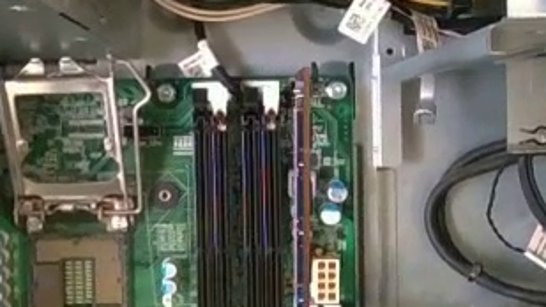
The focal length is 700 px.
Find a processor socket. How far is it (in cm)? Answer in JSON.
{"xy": [80, 283], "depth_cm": 29.9}
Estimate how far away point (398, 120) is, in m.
0.304
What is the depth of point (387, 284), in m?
0.315
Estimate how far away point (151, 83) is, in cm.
29.8
